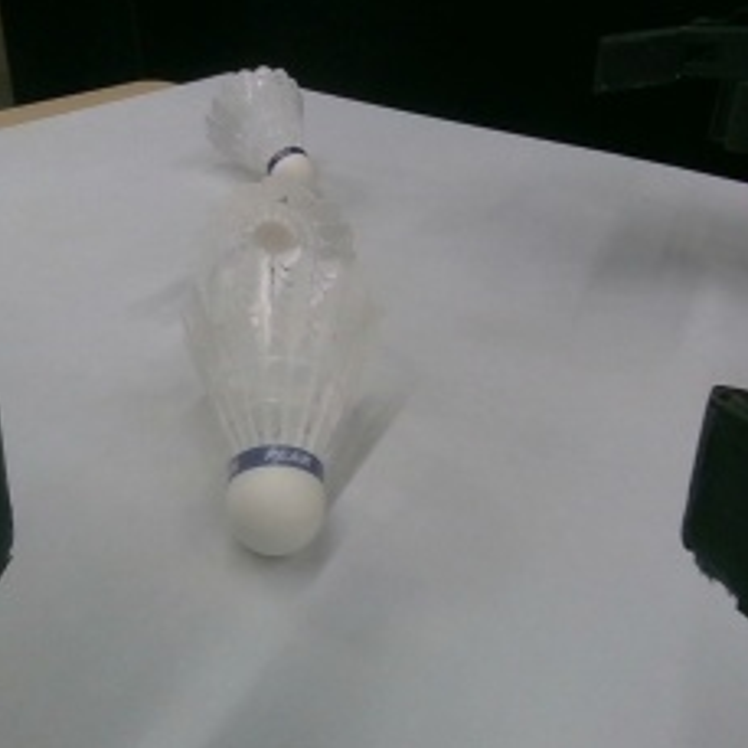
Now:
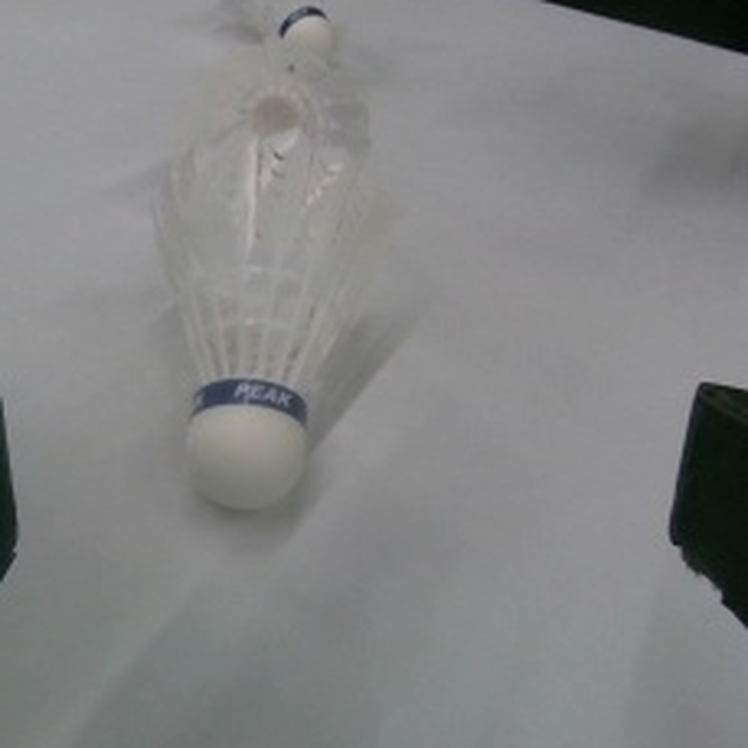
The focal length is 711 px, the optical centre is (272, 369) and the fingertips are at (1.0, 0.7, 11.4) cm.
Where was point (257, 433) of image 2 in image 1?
[285, 488]
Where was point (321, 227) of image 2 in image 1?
[324, 322]
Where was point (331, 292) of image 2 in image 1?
[336, 374]
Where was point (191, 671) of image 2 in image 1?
[240, 689]
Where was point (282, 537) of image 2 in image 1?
[310, 578]
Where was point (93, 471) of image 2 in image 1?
[144, 534]
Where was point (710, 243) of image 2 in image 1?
[652, 322]
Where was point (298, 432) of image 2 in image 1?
[319, 488]
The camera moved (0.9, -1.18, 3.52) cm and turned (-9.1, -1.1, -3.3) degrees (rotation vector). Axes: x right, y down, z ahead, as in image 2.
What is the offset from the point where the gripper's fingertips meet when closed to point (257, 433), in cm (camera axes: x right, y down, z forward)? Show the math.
Same point in image 1: (285, 488)
Lens distortion: small
Without the rotation = (285, 488) rotated by (9.1, 1.1, 3.3) degrees = (295, 375)
Parallax in y = 375 - 433 = -58 px
Pixels from centre = 375 - 369 = 6 px
Depth = (focal length * move down - pixels from centre * move ahead) / parallax = (711 * (-1.18) - 6 * 3.52) / (-58) = (-838.98 - 21.12) / (-58) = -860.1 / (-58) = 14.8 cm
Right of the camera = (x - centre x) * depth / focal length = (257 - 272) * 14.8 / 711 = -0.3 cm
Down from the camera = (y - centre y) * depth / focal length = (433 - 369) * 14.8 / 711 = 1.3 cm
Offset = (right, down, depth) - fingertips = (-0.3, 1.3, 14.8) - (1.0, 0.7, 11.4) = (-1.3, 0.6, 3.4) cm
Between the fingers? no
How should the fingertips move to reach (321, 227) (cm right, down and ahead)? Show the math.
Same point in image 1: (324, 322)
Lens distortion: small
Without the rotation = (324, 322) rotated by (9.1, 1.1, 3.3) degrees = (345, 210)
Parallax in x = 345 - 321 = 24 px
Pixels from centre = 345 - 272 = 73 px
Depth = (focal length * move right - pixels from centre * move ahead) / parallax = (711 * 0.9 - 73 * 3.52) / 24 = (639.9 - 256.96) / 24 = 382.94 / 24 = 16.0 cm
Right of the camera = (x - centre x) * depth / focal length = (321 - 272) * 16.0 / 711 = 1.1 cm
Down from the camera = (y - centre y) * depth / focal length = (227 - 369) * 16.0 / 711 = -3.2 cm
Offset = (right, down, depth) - fingertips = (1.1, -3.2, 16.0) - (1.0, 0.7, 11.4) = (0.1, -3.9, 4.6) cm
Between the fingers? no
